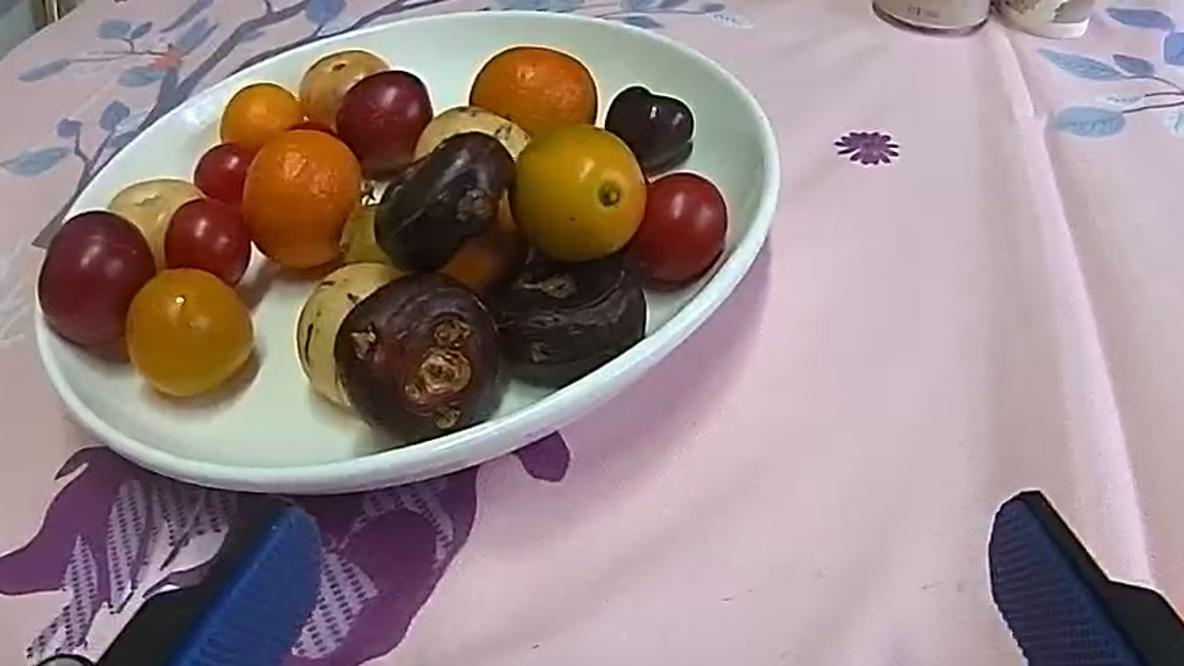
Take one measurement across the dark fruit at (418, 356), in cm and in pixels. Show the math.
True size ~ 4.0 cm
Endpoints: (340, 376), (497, 337)
Apparent size = sqrt((497 - 340)**2 + (376 - 337)**2) = 162 px
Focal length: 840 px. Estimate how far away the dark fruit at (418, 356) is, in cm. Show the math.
Distance = focal length * true size / apparent size = 840 * 4.0 / 162 = 20.7 cm
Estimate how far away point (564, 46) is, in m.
0.349
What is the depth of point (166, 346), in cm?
20.7
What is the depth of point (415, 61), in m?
0.358
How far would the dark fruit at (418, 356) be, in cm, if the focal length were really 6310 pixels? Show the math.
Distance = focal length * true size / apparent size = 6310 * 4.0 / 162 = 155.8 cm
